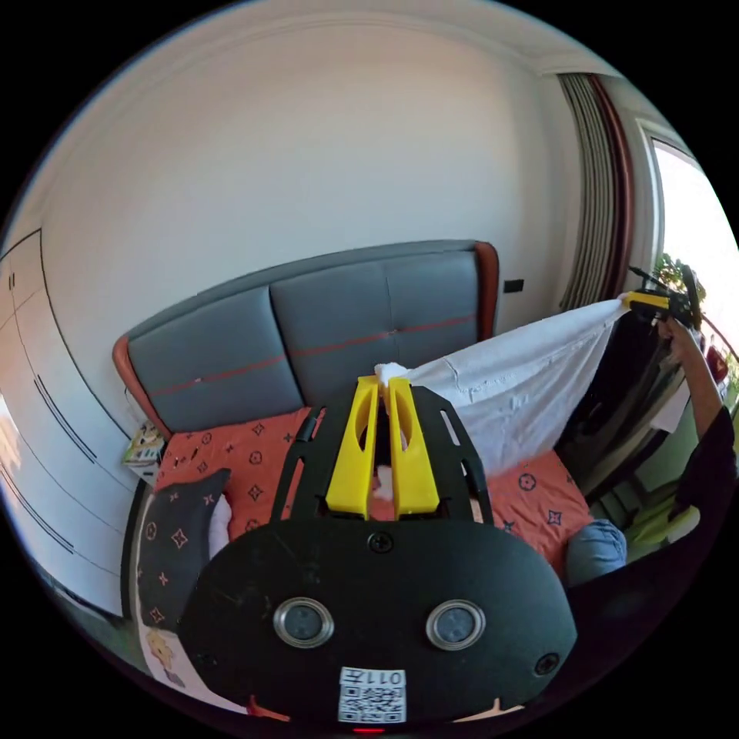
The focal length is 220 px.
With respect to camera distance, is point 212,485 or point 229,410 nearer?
point 212,485

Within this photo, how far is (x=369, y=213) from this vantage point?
0.880m

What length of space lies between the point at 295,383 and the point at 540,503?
1.244 metres

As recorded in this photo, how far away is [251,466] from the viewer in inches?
35.40

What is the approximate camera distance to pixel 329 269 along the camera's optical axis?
867mm

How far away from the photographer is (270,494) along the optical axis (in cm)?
78.5

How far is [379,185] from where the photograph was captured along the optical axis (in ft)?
2.545

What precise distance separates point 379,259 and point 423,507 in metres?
0.985

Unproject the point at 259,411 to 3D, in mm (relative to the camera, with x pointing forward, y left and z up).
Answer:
(1132, 645, -201)

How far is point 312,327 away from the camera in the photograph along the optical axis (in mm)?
968

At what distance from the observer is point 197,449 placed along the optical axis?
98.4 centimetres

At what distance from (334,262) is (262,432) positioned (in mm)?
918

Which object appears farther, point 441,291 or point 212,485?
point 441,291

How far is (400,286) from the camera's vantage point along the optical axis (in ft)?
3.075

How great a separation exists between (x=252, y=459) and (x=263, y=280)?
2.793 feet

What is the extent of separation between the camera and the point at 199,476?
0.847 metres

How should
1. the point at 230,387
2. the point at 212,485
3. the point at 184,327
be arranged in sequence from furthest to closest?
1. the point at 230,387
2. the point at 184,327
3. the point at 212,485

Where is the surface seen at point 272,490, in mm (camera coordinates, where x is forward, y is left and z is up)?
(799, 430, -492)

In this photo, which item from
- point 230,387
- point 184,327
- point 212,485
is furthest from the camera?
point 230,387

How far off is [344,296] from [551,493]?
1.200m

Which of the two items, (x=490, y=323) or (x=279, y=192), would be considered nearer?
(x=279, y=192)

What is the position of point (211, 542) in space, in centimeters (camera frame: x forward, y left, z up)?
(50.1, 57.8, -59.4)

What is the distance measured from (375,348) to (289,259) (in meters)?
0.623
